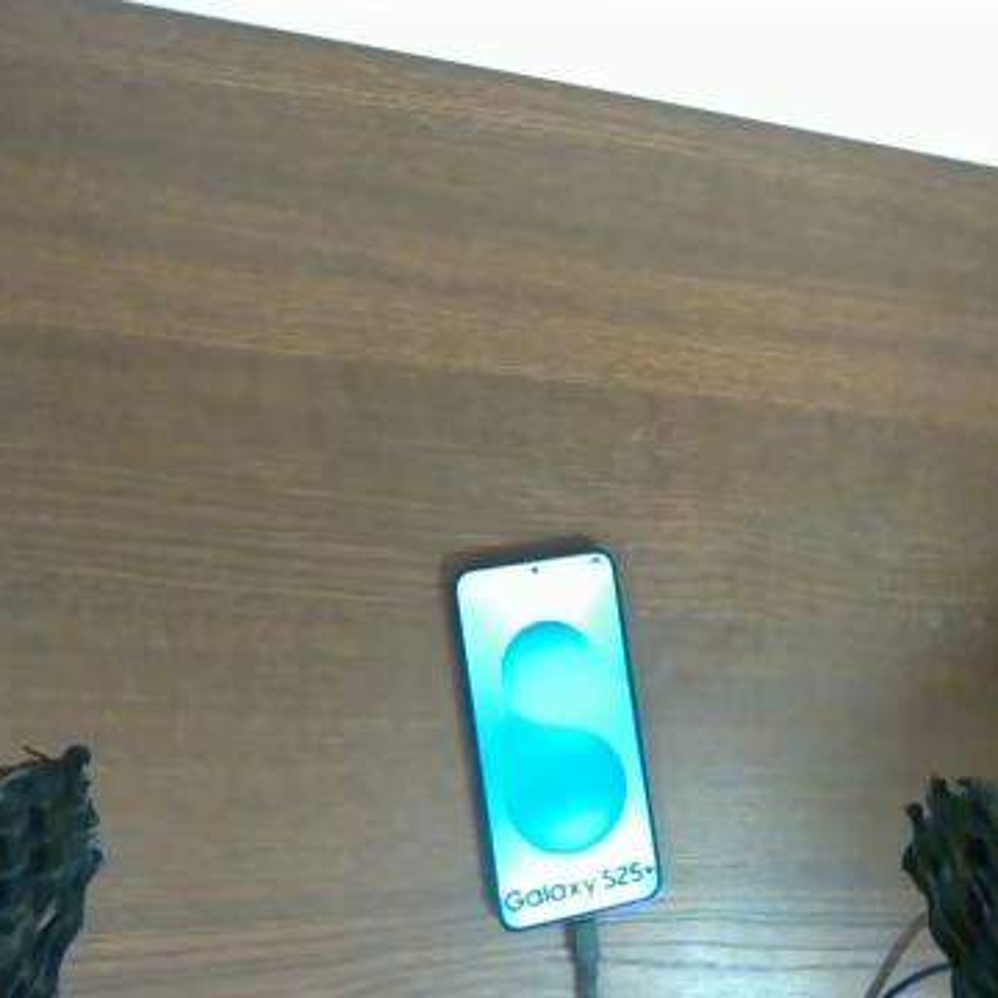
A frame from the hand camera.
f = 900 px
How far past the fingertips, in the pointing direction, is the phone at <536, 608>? 26.5 centimeters
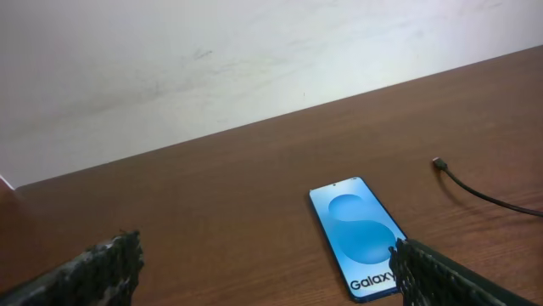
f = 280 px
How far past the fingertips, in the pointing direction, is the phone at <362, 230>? 16.2 centimeters
